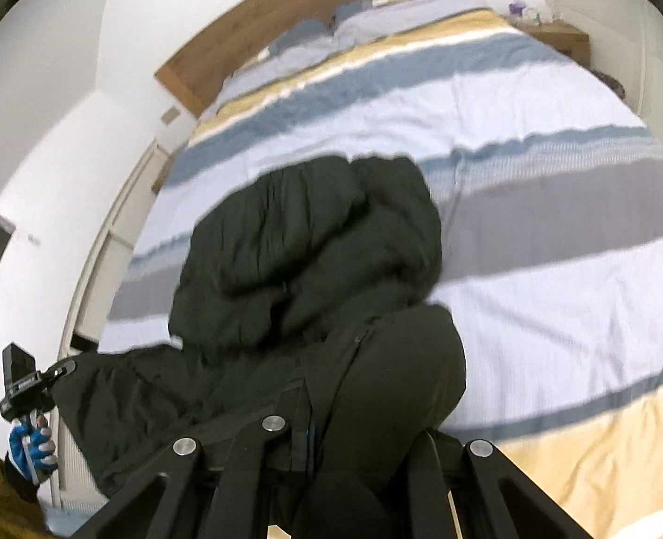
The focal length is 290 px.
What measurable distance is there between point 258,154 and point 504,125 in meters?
0.66

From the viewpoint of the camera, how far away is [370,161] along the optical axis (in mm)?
478

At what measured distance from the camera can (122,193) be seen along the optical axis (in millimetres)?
1478

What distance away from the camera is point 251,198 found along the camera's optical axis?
396mm

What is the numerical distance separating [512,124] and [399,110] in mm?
268

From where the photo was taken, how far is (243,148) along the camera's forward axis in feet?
2.89

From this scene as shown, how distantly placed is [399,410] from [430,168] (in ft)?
1.57

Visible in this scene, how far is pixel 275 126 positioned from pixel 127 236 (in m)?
1.30

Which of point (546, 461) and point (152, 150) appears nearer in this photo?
point (546, 461)

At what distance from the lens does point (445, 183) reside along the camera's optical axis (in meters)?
0.44

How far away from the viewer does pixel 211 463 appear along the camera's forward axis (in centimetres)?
6.0

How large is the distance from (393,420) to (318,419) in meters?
0.02

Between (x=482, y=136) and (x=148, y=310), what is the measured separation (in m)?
0.91

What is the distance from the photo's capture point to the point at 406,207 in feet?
1.22

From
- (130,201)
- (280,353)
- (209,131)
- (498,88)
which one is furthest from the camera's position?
(130,201)

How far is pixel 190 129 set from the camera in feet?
5.66

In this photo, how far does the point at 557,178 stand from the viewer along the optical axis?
0.34m

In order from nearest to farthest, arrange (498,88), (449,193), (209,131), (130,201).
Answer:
(449,193) → (498,88) → (209,131) → (130,201)

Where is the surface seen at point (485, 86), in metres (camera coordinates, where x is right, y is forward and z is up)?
(0.367, 0.522, 0.454)

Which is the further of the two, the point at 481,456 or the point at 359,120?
the point at 359,120

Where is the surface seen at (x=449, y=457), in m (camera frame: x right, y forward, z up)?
(0.034, 0.065, -0.053)

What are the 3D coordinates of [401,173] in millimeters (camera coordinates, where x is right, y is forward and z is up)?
(104, 410, 145)
